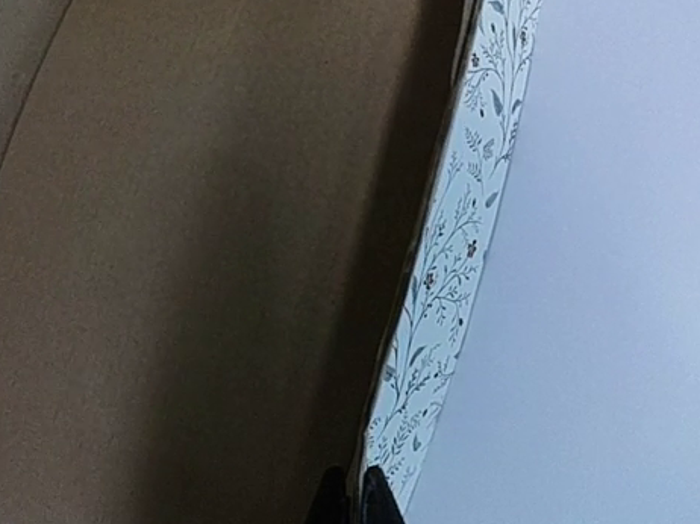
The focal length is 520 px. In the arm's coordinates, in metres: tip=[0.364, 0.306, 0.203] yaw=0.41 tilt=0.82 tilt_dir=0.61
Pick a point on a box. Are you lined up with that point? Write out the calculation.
Box: at (156, 87)
Spot straight below the gripper: (140, 331)
Error right in the picture ~ 0.030 m
Error up in the picture ~ 0.075 m
Picture right, in the arm's axes = (cos(yaw), sin(yaw)) = (cos(0.41), sin(0.41)) = (0.917, 0.399)
Picture up, in the arm's axes = (-sin(yaw), cos(yaw)) = (-0.399, 0.917)
Move = error right * picture right + error up * picture up = 0.030 * (0.917, 0.399) + 0.075 * (-0.399, 0.917) = (-0.002, 0.081) m
Goal = tip + move = (0.364, 0.306) + (-0.002, 0.081) = (0.362, 0.387) m
Distance to move = sqrt((-0.002)**2 + 0.081**2) = 0.081 m
Lined up (within 0.02 m)? 0.081 >= 0.02, so no
